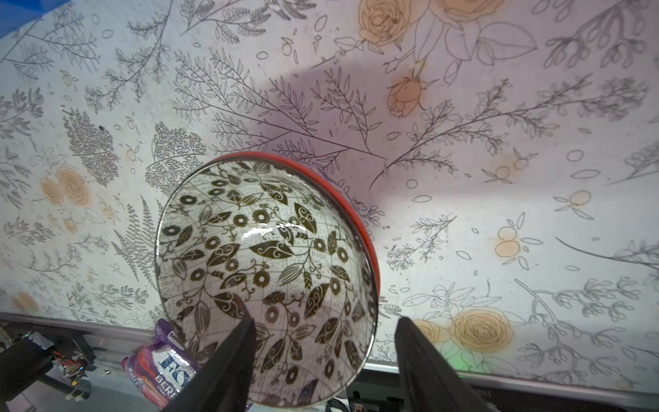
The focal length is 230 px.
Between pixel [87, 379] and pixel [408, 253], the more distant from the lens is pixel [87, 379].
Pixel [464, 195] appears at a camera distance of 13.9 cm.
In this image, the depth of pixel [461, 141] is roughly 13.0 cm.
The 3D distance between pixel [207, 45] and pixel [408, 253] comes to 18.7 cm.
